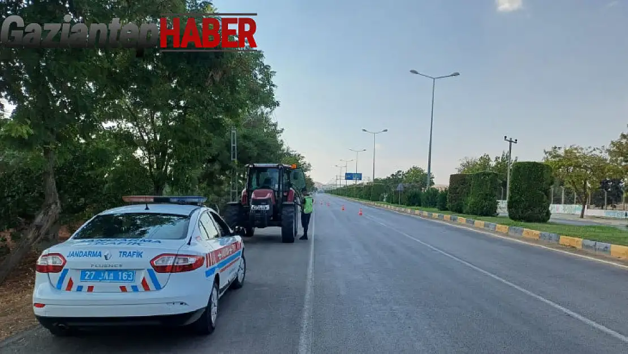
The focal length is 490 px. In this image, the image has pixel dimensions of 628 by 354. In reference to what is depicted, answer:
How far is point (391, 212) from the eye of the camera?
4388 cm

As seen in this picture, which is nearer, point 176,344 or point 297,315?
point 176,344

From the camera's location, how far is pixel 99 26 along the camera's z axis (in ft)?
27.5

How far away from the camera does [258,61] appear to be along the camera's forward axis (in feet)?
65.4

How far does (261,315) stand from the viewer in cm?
660

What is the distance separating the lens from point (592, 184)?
4647cm

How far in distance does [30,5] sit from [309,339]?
6.91 meters

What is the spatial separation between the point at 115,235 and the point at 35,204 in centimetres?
791

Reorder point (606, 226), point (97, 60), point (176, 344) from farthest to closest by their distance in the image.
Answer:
1. point (606, 226)
2. point (97, 60)
3. point (176, 344)

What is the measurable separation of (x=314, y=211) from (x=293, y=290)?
32572mm

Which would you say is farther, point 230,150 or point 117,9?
point 230,150

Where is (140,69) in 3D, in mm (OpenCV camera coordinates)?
(-3611, -2238, 10125)

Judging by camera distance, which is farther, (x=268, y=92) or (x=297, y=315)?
(x=268, y=92)

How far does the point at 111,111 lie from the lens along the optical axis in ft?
35.7

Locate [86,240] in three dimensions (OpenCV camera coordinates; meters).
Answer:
(-2.54, 0.71, 5.43)

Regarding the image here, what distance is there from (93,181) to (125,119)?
235 centimetres

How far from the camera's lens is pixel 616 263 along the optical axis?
1213cm

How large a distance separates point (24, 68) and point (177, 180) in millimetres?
8500

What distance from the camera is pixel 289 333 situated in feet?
18.8

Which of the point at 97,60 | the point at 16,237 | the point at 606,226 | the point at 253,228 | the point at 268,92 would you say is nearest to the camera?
the point at 97,60

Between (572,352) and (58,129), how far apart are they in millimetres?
8473

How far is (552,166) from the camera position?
155 ft

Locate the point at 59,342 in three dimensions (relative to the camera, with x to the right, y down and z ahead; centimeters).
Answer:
(-283, 184, 541)
